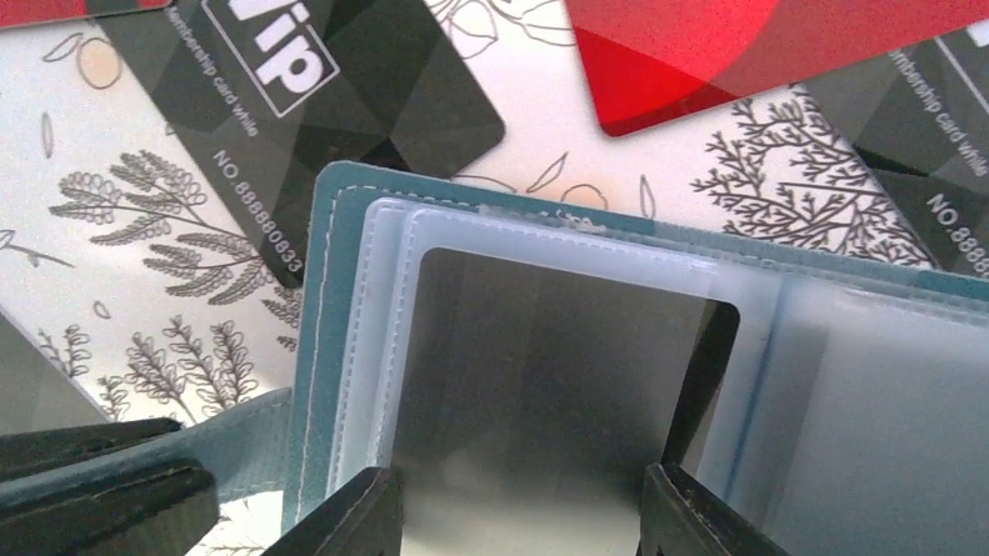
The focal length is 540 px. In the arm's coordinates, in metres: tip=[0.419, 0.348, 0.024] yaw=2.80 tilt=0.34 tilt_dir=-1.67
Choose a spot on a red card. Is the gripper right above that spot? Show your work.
Red card: at (678, 55)
Where the gripper would land: (527, 495)
Offset right in the image ≈ 0.027 m
Offset up in the image ≈ 0.076 m
Image right, in the arm's axes = (cos(yaw), sin(yaw)) = (cos(2.80), sin(2.80)) = (-0.942, 0.335)
Image up, in the arm's axes = (-sin(yaw), cos(yaw)) = (-0.335, -0.942)
Move = offset right × image right + offset up × image up = 0.027 × (-0.942, 0.335) + 0.076 × (-0.335, -0.942) = (-0.051, -0.063) m
Target = tip + move = (0.419, 0.348) + (-0.051, -0.063) = (0.368, 0.285) m
Length of the move = √((-0.051)² + (-0.063)²) = 0.081 m
Lined up (within 0.02 m)? 0.081 ≥ 0.02, so no
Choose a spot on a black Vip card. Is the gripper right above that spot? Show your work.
Black Vip card: at (294, 84)
Where the gripper would land: (527, 495)
Offset right in the image ≈ -0.043 m
Offset up in the image ≈ 0.075 m
Image right, in the arm's axes = (cos(yaw), sin(yaw)) = (cos(2.80), sin(2.80)) = (-0.942, 0.335)
Image up, in the arm's axes = (-sin(yaw), cos(yaw)) = (-0.335, -0.942)
Move = offset right × image right + offset up × image up = -0.043 × (-0.942, 0.335) + 0.075 × (-0.335, -0.942) = (0.015, -0.085) m
Target = tip + move = (0.419, 0.348) + (0.015, -0.085) = (0.434, 0.263) m
Length of the move = √(0.015² + (-0.085)²) = 0.086 m
Lined up (within 0.02 m)? 0.086 ≥ 0.02, so no
